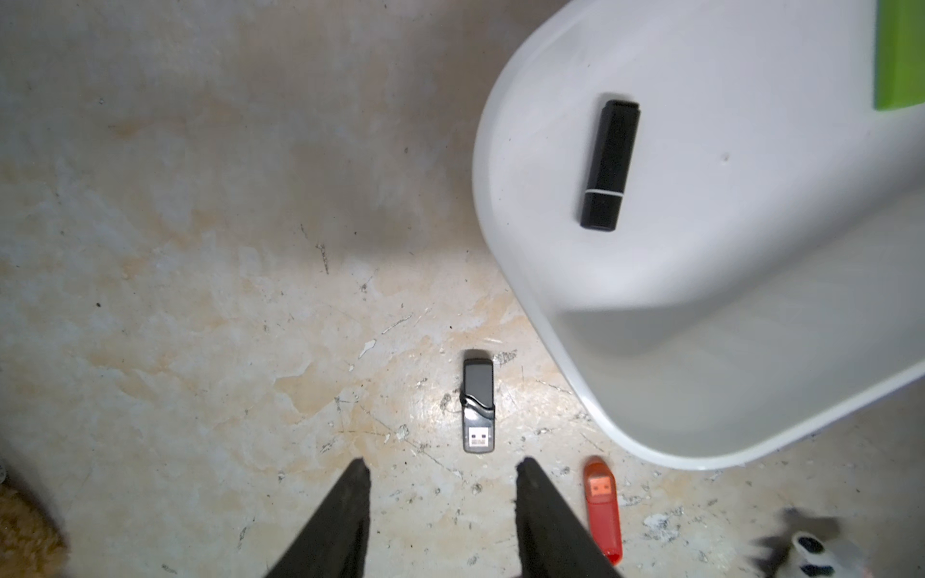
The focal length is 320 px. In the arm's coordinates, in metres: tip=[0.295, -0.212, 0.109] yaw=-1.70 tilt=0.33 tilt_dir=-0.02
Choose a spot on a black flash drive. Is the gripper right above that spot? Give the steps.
Black flash drive: pixel (477, 394)
Where the gripper would land: (460, 355)
Gap right in the image: about 0.010 m
Gap up in the image: about -0.019 m
Image right, in the arm's axes = (cos(yaw), sin(yaw)) = (cos(-1.70), sin(-1.70)) = (-0.129, -0.992)
Image up, in the arm's axes = (-sin(yaw), cos(yaw)) = (0.992, -0.129)
Move = gap right * image right + gap up * image up = 0.010 * (-0.129, -0.992) + (-0.019) * (0.992, -0.129) = (-0.020, -0.007) m
Target = tip + move = (0.295, -0.212) + (-0.020, -0.007) = (0.275, -0.219) m
Distance to move = sqrt((-0.020)^2 + (-0.007)^2) = 0.021 m
Lined up (within 0.02 m)? 0.021 >= 0.02, so no
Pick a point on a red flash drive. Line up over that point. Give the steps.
Red flash drive: pixel (599, 478)
Where the gripper would land: (460, 355)
Gap right in the image: about 0.083 m
Gap up in the image: about -0.069 m
Image right, in the arm's axes = (cos(yaw), sin(yaw)) = (cos(-1.70), sin(-1.70)) = (-0.129, -0.992)
Image up, in the arm's axes = (-sin(yaw), cos(yaw)) = (0.992, -0.129)
Move = gap right * image right + gap up * image up = 0.083 * (-0.129, -0.992) + (-0.069) * (0.992, -0.129) = (-0.079, -0.073) m
Target = tip + move = (0.295, -0.212) + (-0.079, -0.073) = (0.216, -0.285) m
Distance to move = sqrt((-0.079)^2 + (-0.073)^2) = 0.108 m
Lined up before moving (within 0.02 m)? 0.108 >= 0.02, so no
